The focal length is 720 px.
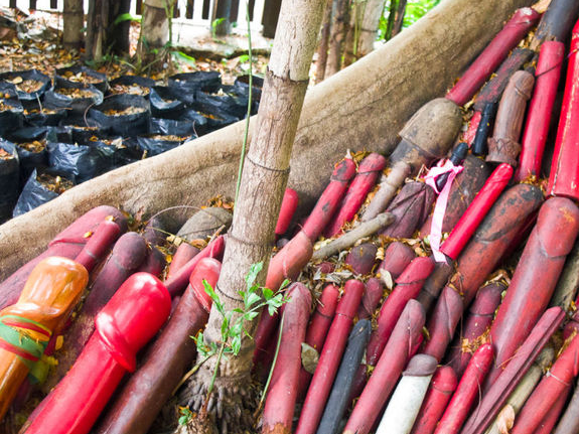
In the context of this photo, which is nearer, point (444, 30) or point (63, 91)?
point (444, 30)

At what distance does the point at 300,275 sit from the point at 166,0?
136 inches

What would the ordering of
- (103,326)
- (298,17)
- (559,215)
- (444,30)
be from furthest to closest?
1. (444,30)
2. (559,215)
3. (103,326)
4. (298,17)

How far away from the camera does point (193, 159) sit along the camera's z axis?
273cm

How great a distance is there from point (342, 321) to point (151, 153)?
6.03ft

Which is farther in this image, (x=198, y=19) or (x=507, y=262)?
(x=198, y=19)

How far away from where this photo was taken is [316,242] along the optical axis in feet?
8.44

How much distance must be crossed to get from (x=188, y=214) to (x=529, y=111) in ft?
4.39

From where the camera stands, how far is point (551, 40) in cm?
277

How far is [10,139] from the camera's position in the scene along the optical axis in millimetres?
3584

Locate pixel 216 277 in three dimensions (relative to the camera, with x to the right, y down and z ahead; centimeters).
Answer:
(-21, 17, 208)

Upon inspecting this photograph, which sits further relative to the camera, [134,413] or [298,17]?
[134,413]

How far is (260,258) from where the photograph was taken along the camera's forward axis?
6.18ft

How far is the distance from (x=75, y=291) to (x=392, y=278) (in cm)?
97

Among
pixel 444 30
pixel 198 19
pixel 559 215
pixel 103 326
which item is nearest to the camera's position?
pixel 103 326

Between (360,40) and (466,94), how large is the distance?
268 cm

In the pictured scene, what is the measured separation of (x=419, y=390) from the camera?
211cm

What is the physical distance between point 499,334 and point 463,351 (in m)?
0.13

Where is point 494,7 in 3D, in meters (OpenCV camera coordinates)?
(0.87, -0.89, 3.00)

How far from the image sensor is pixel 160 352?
204cm

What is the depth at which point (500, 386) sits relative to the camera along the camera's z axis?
7.04ft

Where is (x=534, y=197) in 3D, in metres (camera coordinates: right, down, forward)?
(0.83, -0.06, 2.39)

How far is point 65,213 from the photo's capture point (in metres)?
2.58
